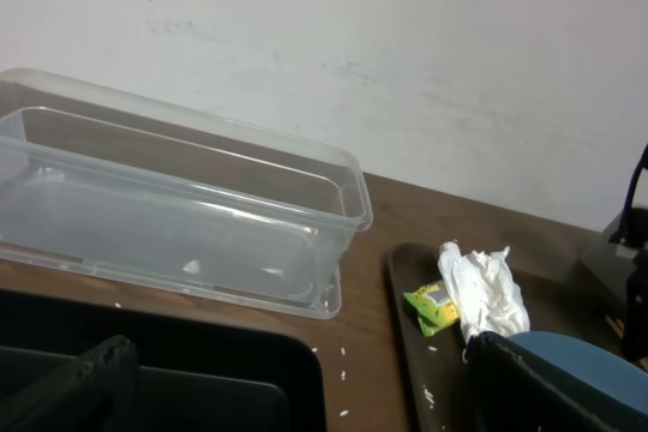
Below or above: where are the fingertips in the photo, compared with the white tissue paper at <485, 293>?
In the photo, the fingertips are below the white tissue paper at <485, 293>.

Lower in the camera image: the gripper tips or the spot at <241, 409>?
In the camera image, the spot at <241, 409> appears lower than the gripper tips.

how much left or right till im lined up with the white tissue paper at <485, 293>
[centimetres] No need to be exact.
Something like 17cm to the right.

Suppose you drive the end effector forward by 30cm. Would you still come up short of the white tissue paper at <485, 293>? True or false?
False.

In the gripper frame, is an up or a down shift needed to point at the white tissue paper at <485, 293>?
You'd move down.

